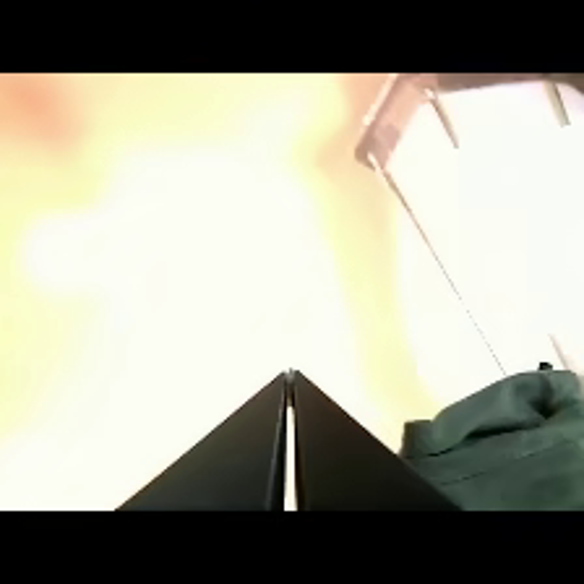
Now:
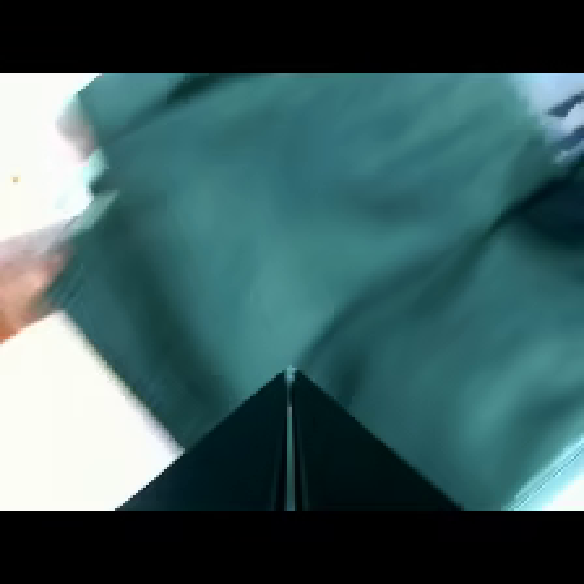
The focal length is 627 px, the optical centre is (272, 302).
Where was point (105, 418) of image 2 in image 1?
out of view
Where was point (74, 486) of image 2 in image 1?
out of view
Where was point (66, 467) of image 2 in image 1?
out of view
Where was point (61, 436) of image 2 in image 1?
out of view
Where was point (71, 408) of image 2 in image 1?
out of view
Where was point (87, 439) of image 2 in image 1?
out of view
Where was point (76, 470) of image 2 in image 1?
out of view
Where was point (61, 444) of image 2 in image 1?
out of view
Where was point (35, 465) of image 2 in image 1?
out of view
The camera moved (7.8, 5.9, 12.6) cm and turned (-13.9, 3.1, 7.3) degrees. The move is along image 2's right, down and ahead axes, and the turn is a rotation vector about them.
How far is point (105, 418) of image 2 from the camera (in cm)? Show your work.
In image 1: out of view, so can't triangulate
Depth by eye ≈ 32.2 cm
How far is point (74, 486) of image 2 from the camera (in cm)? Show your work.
In image 1: out of view, so can't triangulate
Depth by eye ≈ 31.4 cm
